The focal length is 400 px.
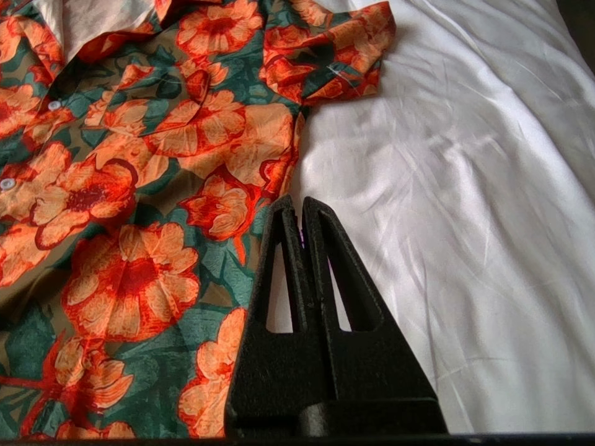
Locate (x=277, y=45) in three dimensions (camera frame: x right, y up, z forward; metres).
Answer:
(-0.021, 0.189, 0.427)

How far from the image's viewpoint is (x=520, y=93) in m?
0.41

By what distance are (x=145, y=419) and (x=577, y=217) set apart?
348 mm

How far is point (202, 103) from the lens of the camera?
1.316 ft

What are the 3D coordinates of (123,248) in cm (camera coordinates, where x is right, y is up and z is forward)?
(-13.9, -2.0, 31.0)

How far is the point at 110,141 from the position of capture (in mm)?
371

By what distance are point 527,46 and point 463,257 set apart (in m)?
0.28

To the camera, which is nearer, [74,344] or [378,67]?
[74,344]

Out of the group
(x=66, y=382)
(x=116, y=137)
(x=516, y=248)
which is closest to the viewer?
(x=66, y=382)

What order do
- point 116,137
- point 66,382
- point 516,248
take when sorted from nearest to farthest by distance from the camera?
point 66,382
point 516,248
point 116,137

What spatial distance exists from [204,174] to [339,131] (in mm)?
132

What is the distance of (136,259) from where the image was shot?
30.7 centimetres

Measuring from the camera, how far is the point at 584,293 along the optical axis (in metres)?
0.29

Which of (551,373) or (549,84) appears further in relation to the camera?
(549,84)

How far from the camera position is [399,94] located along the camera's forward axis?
405 mm

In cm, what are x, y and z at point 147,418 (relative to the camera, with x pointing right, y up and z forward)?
(-9.6, -12.4, 24.8)

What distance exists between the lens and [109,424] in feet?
0.81

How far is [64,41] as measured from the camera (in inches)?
17.54

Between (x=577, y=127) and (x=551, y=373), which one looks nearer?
(x=551, y=373)

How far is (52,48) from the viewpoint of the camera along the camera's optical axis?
0.43 m

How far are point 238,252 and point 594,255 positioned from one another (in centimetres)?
26.4

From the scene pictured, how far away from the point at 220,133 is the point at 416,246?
20.3 cm

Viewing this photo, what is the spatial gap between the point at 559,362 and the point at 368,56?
31.7cm
